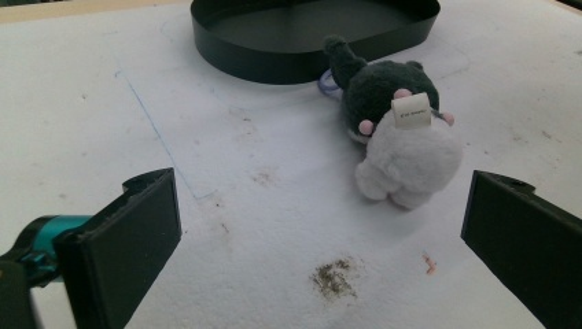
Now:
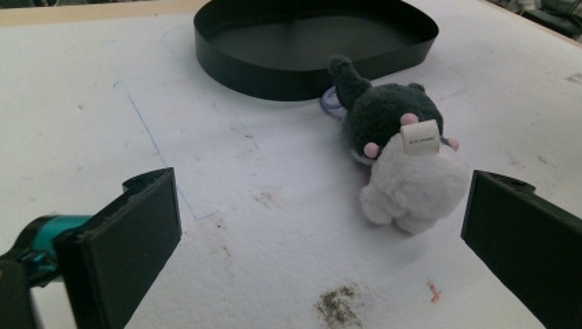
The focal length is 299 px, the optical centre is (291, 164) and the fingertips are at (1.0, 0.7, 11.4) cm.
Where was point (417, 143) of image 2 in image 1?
[409, 116]
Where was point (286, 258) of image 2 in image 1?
[283, 234]
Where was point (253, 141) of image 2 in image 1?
[251, 124]
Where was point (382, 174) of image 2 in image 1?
[375, 149]
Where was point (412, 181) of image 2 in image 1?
[404, 154]
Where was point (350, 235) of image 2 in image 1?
[347, 211]
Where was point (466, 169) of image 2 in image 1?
[460, 142]
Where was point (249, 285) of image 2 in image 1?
[246, 259]
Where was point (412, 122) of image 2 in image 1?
[402, 96]
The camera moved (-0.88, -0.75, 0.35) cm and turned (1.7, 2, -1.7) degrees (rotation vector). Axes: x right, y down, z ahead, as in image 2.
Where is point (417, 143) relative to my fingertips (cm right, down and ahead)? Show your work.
Match in image 1: (409, 116)
Lens distortion: small
Without the rotation = (409, 116) rotated by (-1.7, -2, 1.7) degrees = (398, 129)
Shift in x = 398 - 417 = -19 px
Pixels from centre = 398 - 291 = 107 px
Depth = (focal length * move right - pixels from centre * move ahead) / shift = (299 * (-0.88) - 107 * 0.35) / (-19) = (-263.12 - 37.45) / (-19) = -300.57 / (-19) = 15.8 cm
Right of the camera = (x - centre x) * depth / focal length = (417 - 291) * 15.8 / 299 = 6.7 cm
Down from the camera = (y - centre y) * depth / focal length = (143 - 164) * 15.8 / 299 = -1.1 cm
Offset = (right, down, depth) - fingertips = (6.7, -1.1, 15.8) - (1.0, 0.7, 11.4) = (5.7, -1.8, 4.4) cm
Between the fingers? no
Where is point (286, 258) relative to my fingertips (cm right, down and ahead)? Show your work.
Match in image 1: (283, 234)
Lens distortion: small
Without the rotation = (283, 234) rotated by (-1.7, -2, 1.7) degrees = (270, 243)
Shift in x = 270 - 286 = -16 px
Pixels from centre = 270 - 291 = -21 px
Depth = (focal length * move right - pixels from centre * move ahead) / shift = (299 * (-0.88) - (-21) * 0.35) / (-16) = (-263.12 - (-7.35)) / (-16) = -255.77 / (-16) = 16.0 cm
Right of the camera = (x - centre x) * depth / focal length = (286 - 291) * 16.0 / 299 = -0.3 cm
Down from the camera = (y - centre y) * depth / focal length = (258 - 164) * 16.0 / 299 = 5.0 cm
Offset = (right, down, depth) - fingertips = (-0.3, 5.0, 16.0) - (1.0, 0.7, 11.4) = (-1.3, 4.3, 4.6) cm
Between the fingers? no
